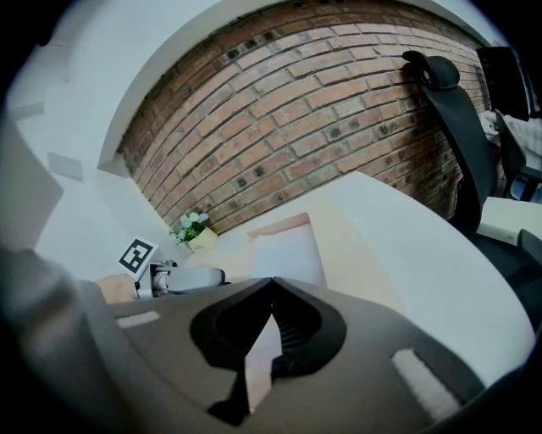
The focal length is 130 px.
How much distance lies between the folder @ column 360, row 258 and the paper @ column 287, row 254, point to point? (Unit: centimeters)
16.1 cm or so.
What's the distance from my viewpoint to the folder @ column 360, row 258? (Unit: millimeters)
Depth: 116 mm.
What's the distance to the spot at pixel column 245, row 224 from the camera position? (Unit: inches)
Close to 20.8 in.
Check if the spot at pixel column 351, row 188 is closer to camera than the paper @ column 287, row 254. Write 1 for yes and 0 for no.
0
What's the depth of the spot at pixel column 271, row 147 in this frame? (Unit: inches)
The depth is 15.5 in.
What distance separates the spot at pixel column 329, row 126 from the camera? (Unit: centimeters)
Roughly 34.4 cm from the viewpoint.
